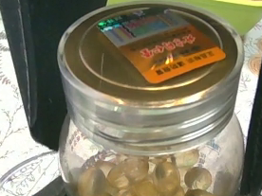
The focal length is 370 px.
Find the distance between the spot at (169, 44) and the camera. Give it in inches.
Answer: It's 3.1 in away.
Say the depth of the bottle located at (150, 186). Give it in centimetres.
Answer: Roughly 8.1 cm from the viewpoint.
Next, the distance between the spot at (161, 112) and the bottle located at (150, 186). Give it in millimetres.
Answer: Roughly 22 mm.
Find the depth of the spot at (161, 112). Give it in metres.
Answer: About 0.067 m from the camera.
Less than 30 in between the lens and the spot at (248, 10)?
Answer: yes
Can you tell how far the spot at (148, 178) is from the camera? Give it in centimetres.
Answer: The camera is 8.0 cm from the spot at (148, 178).
